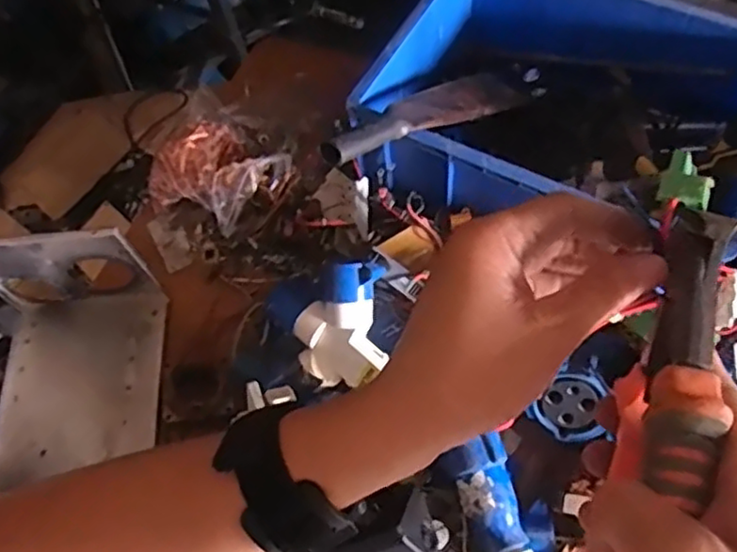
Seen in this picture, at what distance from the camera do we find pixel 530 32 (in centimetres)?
98.4

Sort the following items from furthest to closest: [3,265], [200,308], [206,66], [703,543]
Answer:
[206,66] → [200,308] → [3,265] → [703,543]

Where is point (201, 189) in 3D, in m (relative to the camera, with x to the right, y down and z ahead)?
(-0.240, -0.125, 0.964)

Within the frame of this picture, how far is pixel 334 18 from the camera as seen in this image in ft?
4.999

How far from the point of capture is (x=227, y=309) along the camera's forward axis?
0.914 meters

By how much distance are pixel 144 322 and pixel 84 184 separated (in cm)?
60.8

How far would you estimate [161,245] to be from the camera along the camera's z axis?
98.7cm

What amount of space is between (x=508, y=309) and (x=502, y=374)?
24 mm

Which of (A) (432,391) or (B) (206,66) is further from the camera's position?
(B) (206,66)

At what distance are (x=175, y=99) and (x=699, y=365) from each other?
54.77 inches

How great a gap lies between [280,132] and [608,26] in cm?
50.2

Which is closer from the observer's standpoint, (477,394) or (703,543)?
(703,543)

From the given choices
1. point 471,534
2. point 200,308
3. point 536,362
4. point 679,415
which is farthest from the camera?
point 200,308

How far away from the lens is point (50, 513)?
0.959 feet

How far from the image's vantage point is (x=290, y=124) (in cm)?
103.1

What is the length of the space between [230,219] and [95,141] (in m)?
0.656

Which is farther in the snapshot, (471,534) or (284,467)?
(471,534)

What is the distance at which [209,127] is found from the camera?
0.962 m

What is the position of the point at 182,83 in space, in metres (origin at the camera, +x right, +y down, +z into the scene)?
(-0.437, -0.453, 1.566)

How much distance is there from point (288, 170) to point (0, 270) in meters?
0.393

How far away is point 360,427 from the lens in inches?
10.29

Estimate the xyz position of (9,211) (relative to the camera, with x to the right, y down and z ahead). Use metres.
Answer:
(-0.717, -0.130, 1.350)

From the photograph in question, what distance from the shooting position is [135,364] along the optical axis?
0.898m
